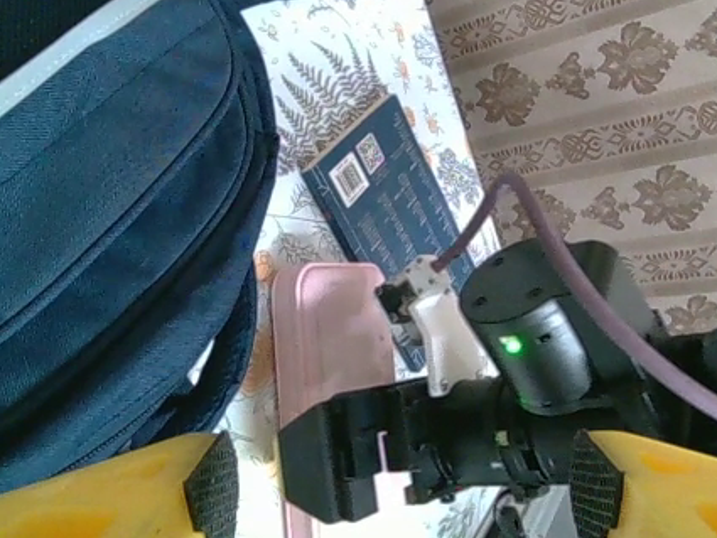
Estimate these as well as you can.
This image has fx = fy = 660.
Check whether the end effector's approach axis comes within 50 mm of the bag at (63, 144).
No.

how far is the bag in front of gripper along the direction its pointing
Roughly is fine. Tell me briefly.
140 mm forward.

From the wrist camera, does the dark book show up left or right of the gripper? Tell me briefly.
Looks like left.

